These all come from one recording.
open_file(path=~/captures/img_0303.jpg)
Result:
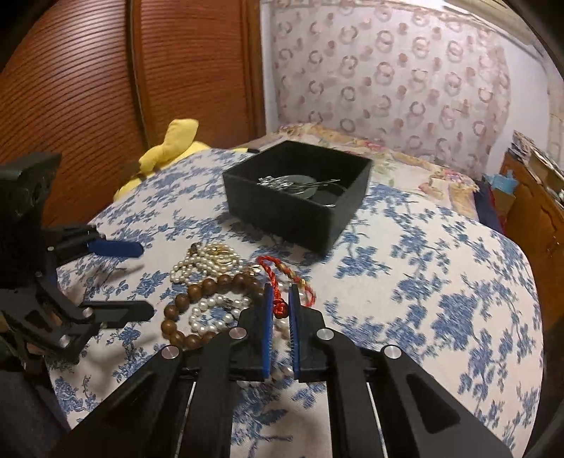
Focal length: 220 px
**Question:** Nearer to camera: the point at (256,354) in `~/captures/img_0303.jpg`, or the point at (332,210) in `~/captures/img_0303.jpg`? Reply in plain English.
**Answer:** That would be the point at (256,354) in `~/captures/img_0303.jpg`.

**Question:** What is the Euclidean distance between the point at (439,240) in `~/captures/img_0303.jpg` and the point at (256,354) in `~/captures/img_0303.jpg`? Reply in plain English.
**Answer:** They're about 24.6 cm apart.

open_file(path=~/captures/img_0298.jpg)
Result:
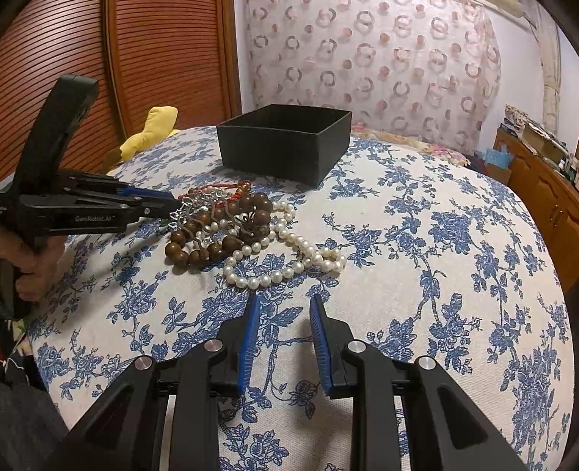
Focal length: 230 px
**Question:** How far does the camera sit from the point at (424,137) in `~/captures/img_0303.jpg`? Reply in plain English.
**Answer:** About 148.0 cm.

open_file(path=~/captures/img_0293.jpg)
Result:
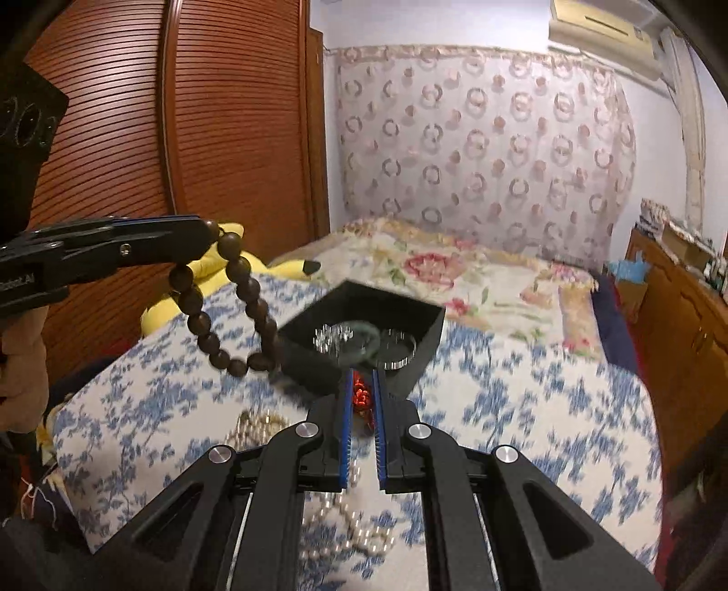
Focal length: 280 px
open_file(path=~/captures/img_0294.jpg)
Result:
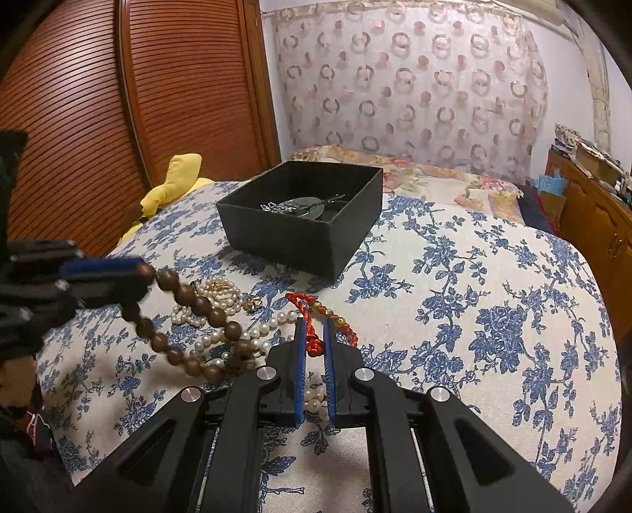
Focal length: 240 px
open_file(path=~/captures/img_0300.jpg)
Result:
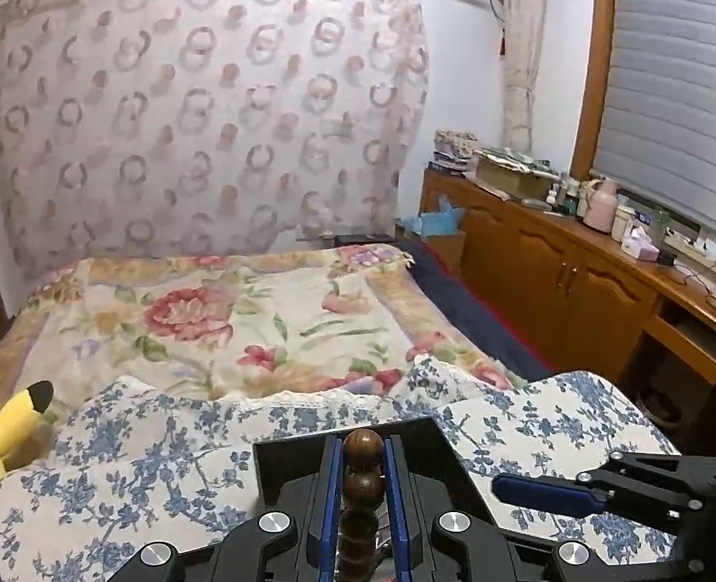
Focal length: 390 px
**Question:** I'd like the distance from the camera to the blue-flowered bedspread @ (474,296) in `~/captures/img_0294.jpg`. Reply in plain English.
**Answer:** That's 17.0 cm.

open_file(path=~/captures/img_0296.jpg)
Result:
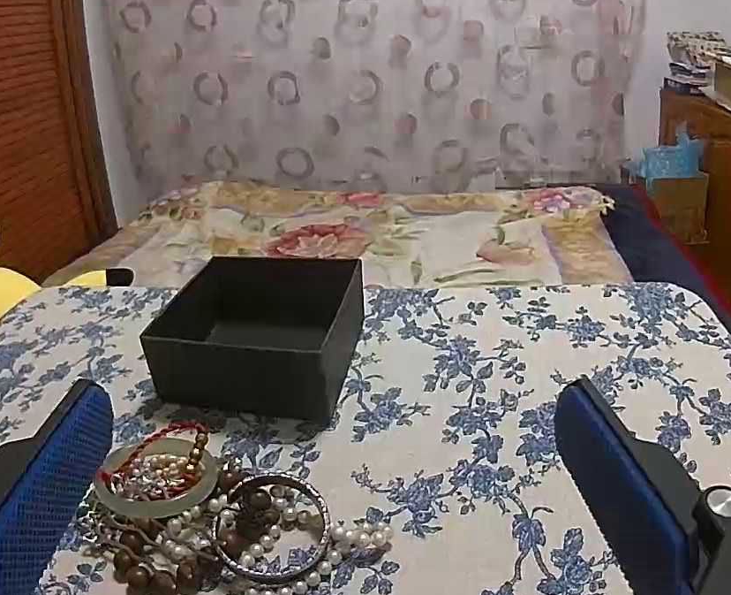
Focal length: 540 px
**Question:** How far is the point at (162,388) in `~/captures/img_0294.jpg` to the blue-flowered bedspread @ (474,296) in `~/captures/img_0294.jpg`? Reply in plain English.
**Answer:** Close to 25.6 cm.

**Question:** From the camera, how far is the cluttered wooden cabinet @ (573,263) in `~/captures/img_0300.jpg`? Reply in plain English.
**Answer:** It's about 137.4 cm away.

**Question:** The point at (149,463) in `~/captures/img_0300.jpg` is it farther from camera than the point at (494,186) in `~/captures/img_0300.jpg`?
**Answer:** no

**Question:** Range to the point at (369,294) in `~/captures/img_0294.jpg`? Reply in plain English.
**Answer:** Maybe 18.9 cm.

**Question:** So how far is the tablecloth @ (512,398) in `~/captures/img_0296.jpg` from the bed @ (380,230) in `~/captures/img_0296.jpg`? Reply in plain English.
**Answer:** About 104.3 cm, straight-line.

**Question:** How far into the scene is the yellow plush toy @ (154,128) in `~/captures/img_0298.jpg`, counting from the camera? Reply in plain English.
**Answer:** Depth: 57.8 cm.

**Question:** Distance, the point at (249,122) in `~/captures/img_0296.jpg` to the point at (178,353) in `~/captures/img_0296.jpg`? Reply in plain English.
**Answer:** Straight line: 203.3 cm.

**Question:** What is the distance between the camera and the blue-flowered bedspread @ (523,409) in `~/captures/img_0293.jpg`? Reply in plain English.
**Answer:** Maybe 23.1 cm.

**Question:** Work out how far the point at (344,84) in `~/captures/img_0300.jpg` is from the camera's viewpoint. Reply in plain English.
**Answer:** The point at (344,84) in `~/captures/img_0300.jpg` sits about 183.0 cm away.

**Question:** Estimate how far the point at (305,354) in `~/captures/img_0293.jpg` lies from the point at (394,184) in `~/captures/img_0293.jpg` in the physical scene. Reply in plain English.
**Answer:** 207.6 cm or so.

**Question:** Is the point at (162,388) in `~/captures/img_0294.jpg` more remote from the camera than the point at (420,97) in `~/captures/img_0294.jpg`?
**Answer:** no

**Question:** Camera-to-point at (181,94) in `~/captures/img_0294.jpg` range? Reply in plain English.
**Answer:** It's roughly 70.8 cm from the lens.

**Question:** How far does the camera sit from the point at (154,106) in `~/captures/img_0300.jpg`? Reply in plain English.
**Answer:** Close to 152.5 cm.

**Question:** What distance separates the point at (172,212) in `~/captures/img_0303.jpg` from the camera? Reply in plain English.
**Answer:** Roughly 27.4 cm.

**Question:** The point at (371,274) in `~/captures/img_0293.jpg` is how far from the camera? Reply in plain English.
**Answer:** 107.0 cm.

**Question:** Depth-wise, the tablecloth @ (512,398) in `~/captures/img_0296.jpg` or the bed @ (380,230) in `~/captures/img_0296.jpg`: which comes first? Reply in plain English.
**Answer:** Looks like the tablecloth.

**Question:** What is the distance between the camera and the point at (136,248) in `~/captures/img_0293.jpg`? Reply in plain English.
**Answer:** About 8.3 cm.

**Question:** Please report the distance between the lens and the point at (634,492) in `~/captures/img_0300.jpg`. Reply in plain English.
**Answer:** The camera is 13.0 cm from the point at (634,492) in `~/captures/img_0300.jpg`.

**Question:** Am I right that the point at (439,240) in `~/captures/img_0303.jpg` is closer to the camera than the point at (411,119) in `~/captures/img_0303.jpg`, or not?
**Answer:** yes

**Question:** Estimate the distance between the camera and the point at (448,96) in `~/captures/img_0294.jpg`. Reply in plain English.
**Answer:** I'd estimate 131.9 cm.

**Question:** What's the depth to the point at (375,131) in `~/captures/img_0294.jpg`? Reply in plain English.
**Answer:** About 178.2 cm.

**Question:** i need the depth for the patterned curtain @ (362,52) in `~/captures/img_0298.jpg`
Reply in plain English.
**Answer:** Estimated at 144.6 cm.

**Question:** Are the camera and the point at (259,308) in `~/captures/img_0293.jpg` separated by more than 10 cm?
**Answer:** yes

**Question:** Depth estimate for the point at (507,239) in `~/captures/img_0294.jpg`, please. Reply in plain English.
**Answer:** It's about 21.7 cm away.

